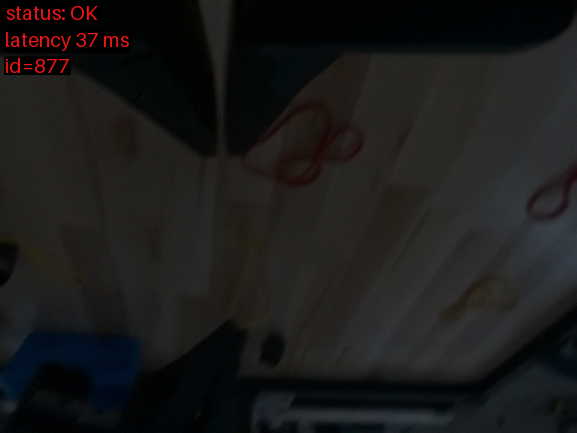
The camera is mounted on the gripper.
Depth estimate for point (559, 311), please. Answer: 49.9 cm
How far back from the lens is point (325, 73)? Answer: 25.7 cm
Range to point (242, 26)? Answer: 3.7 cm
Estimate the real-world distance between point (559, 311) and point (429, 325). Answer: 14.4 cm
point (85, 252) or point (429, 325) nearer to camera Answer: point (85, 252)
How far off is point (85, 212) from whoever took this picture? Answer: 32.9 cm
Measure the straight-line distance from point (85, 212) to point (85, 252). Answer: 5.4 cm
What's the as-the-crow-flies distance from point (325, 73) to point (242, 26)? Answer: 23.3 cm
